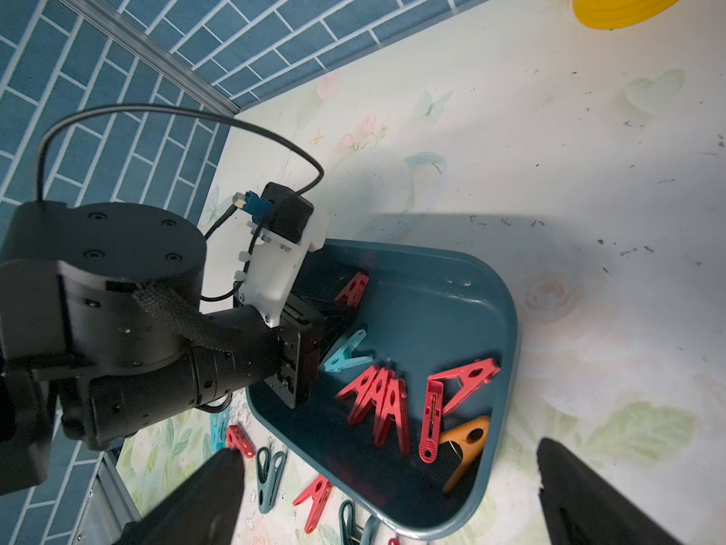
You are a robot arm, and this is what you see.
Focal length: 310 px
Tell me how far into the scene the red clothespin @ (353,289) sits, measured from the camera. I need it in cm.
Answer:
31.9 cm
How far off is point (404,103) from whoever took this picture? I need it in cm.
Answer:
38.2 cm
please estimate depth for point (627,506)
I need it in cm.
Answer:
6.0 cm
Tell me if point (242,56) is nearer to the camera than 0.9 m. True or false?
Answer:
True
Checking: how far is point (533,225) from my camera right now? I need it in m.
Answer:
0.242 m
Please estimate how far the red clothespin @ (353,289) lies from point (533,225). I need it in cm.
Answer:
17.5 cm
